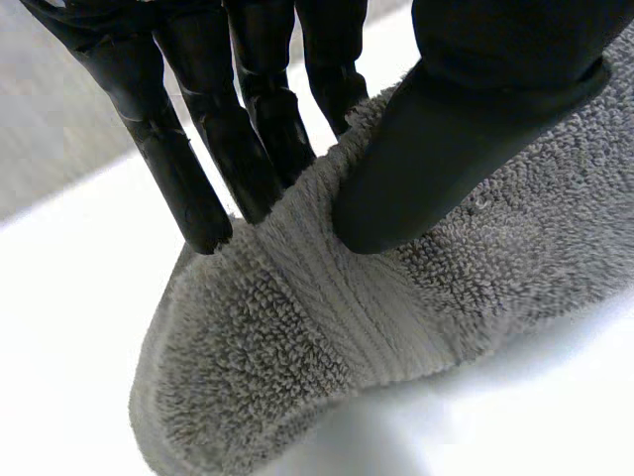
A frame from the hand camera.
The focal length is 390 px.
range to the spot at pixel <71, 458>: 10.3 in.
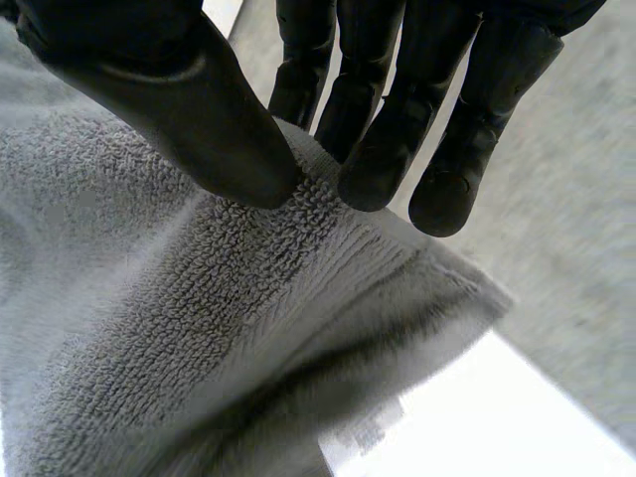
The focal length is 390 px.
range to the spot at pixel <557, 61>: 23.8 in.
